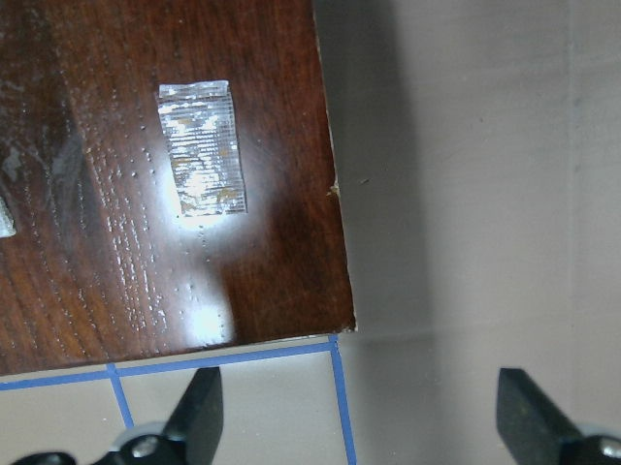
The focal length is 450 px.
Operator: how far away is point [265, 318] from the camera in this shot
A rough figure will do. Spell it out.
Robot: Twenty-three centimetres
Operator: how far away is point [24, 25] from the camera in this shot
A rough figure will do. Spell it out.
Robot: Nineteen centimetres
Operator: how far away is point [80, 265] from the camera in this shot
A rough figure will do. Spell it out.
Robot: Twenty-two centimetres
Operator: how far away is point [321, 306] from the camera in this shot
A rough figure will do. Spell it out.
Robot: Twenty-three centimetres
